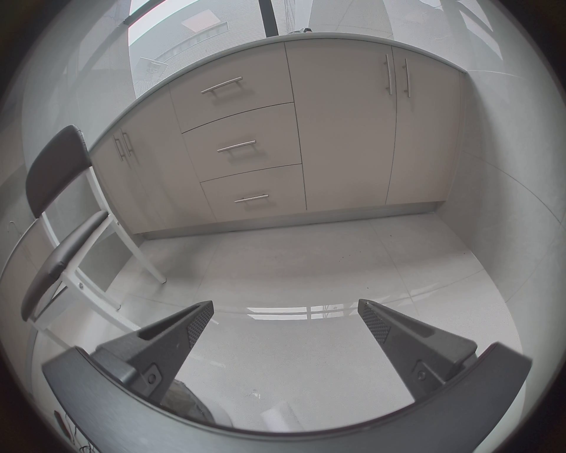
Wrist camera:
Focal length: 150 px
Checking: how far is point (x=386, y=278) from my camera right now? 18 in
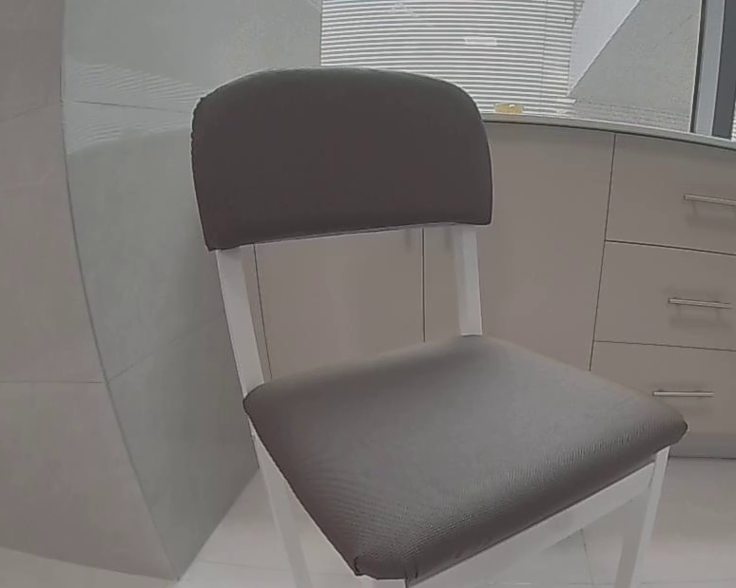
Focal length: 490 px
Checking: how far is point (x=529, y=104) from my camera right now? 57 in
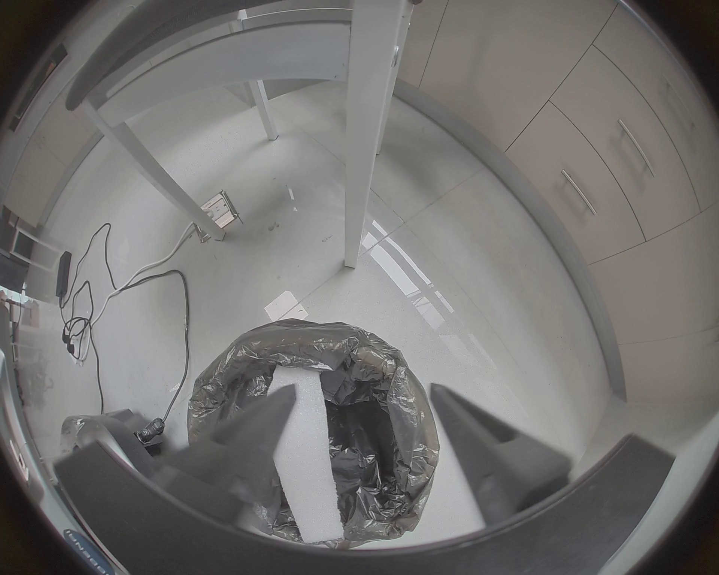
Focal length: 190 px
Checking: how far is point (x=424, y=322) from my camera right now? 16 in
